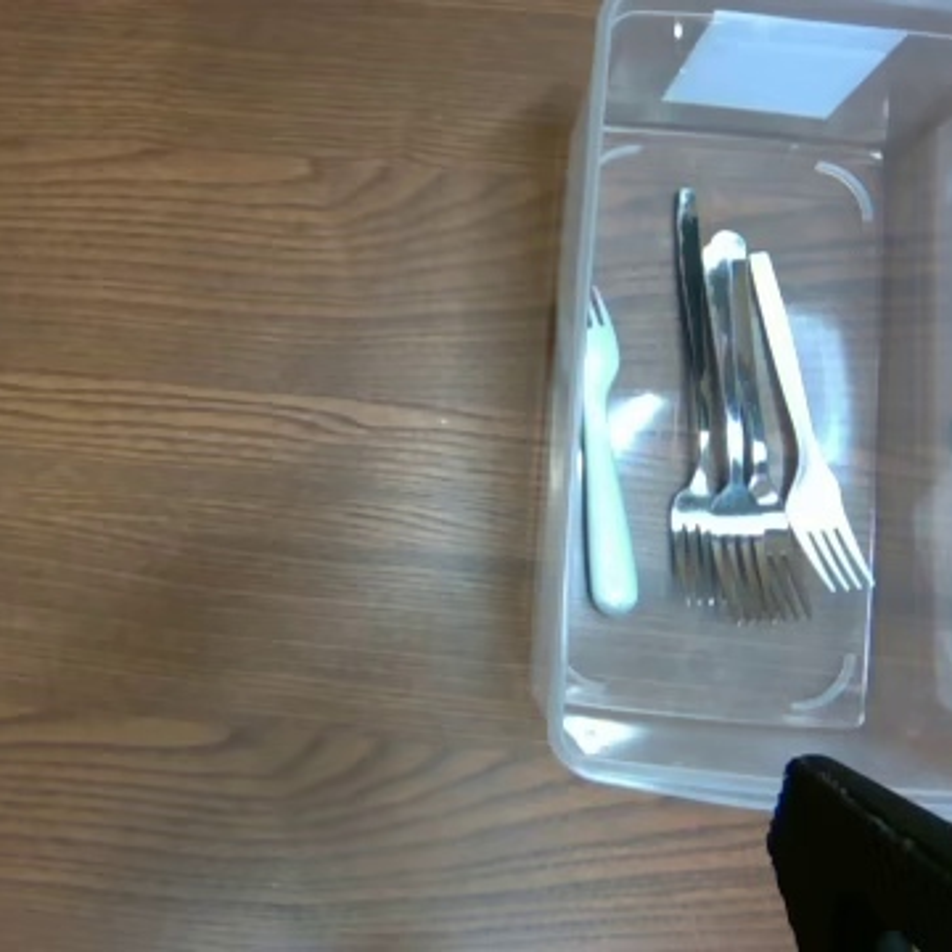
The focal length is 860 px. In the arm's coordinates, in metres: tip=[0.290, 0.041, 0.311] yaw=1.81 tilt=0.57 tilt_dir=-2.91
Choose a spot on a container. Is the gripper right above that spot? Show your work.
Container: at (860, 120)
Where the gripper would land: (354, 623)
Error right in the image ≈ 0.241 m
Error up in the image ≈ 0.244 m
Image right, in the arm's axes = (cos(yaw), sin(yaw)) = (cos(1.81), sin(1.81)) = (-0.237, 0.972)
Image up, in the arm's axes = (-sin(yaw), cos(yaw)) = (-0.972, -0.237)
Move = error right × image right + error up × image up = 0.241 × (-0.237, 0.972) + 0.244 × (-0.972, -0.237) = (-0.294, 0.176) m
Target = tip + move = (0.290, 0.041) + (-0.294, 0.176) = (-0.004, 0.217) m
Distance to move = √((-0.294)² + 0.176²) = 0.343 m
Lined up (within 0.02 m)? 0.343 ≥ 0.02, so no
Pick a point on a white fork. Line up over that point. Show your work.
White fork: at (823, 532)
Where the gripper would land: (354, 623)
Error right in the image ≈ 0.222 m
Error up in the image ≈ 0.046 m
Image right, in the arm's axes = (cos(yaw), sin(yaw)) = (cos(1.81), sin(1.81)) = (-0.237, 0.972)
Image up, in the arm's axes = (-sin(yaw), cos(yaw)) = (-0.972, -0.237)
Move = error right × image right + error up × image up = 0.222 × (-0.237, 0.972) + 0.046 × (-0.972, -0.237) = (-0.097, 0.205) m
Target = tip + move = (0.290, 0.041) + (-0.097, 0.205) = (0.193, 0.246) m
Distance to move = √((-0.097)² + 0.205²) = 0.227 m
Lined up to begin with (within 0.02 m)? 0.227 ≥ 0.02, so no
